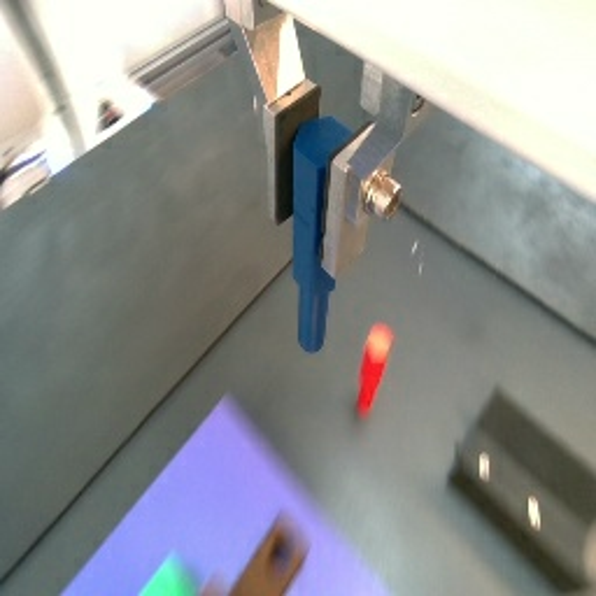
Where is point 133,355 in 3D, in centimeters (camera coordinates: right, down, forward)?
(-17.1, 4.4, 39.6)

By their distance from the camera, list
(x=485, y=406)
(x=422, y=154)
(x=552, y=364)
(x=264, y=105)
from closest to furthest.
1. (x=264, y=105)
2. (x=485, y=406)
3. (x=552, y=364)
4. (x=422, y=154)

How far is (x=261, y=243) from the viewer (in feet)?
1.583

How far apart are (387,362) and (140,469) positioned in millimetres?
292

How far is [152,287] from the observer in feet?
1.331

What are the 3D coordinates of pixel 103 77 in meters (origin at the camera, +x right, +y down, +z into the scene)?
(-0.256, -0.228, 0.493)

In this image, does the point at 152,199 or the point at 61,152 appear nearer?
the point at 152,199

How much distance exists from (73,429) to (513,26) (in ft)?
1.375

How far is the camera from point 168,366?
417 millimetres

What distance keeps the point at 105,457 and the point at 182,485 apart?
11.4cm

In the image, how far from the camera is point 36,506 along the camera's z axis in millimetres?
349

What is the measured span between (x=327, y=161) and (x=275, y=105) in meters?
0.023

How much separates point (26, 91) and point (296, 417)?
674 millimetres

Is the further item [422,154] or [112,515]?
[422,154]

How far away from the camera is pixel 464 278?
1.632 ft

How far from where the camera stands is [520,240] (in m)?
0.476

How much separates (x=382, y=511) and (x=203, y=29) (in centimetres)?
88.1

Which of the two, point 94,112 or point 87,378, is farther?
point 94,112

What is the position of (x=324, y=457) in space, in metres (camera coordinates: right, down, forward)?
(0.036, 0.125, 0.388)

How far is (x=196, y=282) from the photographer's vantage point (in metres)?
0.434

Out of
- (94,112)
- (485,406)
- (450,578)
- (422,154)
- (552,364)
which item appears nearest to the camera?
(450,578)

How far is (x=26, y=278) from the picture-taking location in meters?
0.341

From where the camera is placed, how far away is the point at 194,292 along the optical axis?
17.02 inches
